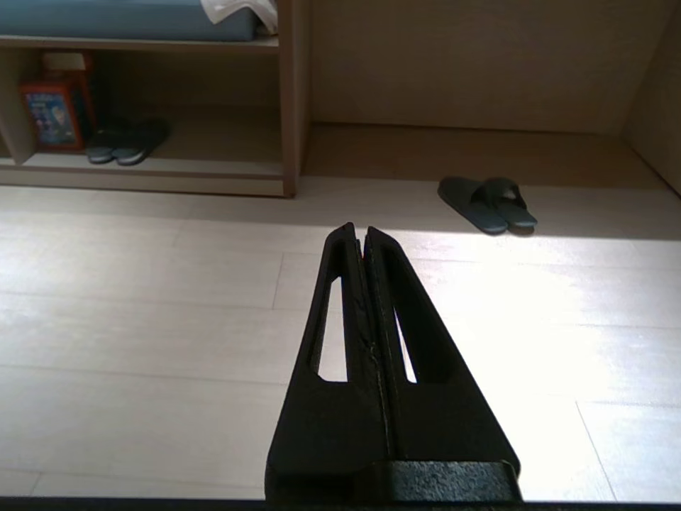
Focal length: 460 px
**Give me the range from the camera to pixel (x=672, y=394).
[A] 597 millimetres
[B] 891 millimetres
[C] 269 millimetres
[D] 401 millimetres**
[B]

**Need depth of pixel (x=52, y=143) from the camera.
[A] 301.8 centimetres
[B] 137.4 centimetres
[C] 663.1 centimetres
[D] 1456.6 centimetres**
[B]

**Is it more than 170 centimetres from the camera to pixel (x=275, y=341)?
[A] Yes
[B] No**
[B]

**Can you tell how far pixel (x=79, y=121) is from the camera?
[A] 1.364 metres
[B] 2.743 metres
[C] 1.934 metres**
[A]

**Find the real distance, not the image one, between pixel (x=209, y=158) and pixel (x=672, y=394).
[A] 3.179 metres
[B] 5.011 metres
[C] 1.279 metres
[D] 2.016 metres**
[C]

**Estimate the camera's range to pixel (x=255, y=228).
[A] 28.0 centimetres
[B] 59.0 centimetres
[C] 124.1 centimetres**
[C]

